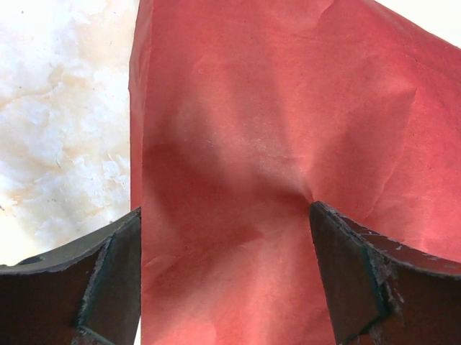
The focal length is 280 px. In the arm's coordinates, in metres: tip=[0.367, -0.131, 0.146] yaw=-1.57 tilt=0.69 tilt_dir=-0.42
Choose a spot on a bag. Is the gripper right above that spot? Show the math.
Bag: pixel (274, 107)
Spot straight below the gripper: (235, 209)
Offset right in the image ≈ 0.028 m
Offset up in the image ≈ 0.052 m
Image right, in the arm's axes = (cos(yaw), sin(yaw)) = (cos(-1.57), sin(-1.57)) = (0.001, -1.000)
Image up, in the arm's axes = (-sin(yaw), cos(yaw)) = (1.000, 0.001)
Move = offset right × image right + offset up × image up = 0.028 × (0.001, -1.000) + 0.052 × (1.000, 0.001) = (0.052, -0.028) m
Goal = tip + move = (0.367, -0.131) + (0.052, -0.028) = (0.419, -0.159) m
Length of the move = √(0.052² + (-0.028)²) = 0.059 m
Lined up (within 0.02 m)? 0.059 ≥ 0.02, so no
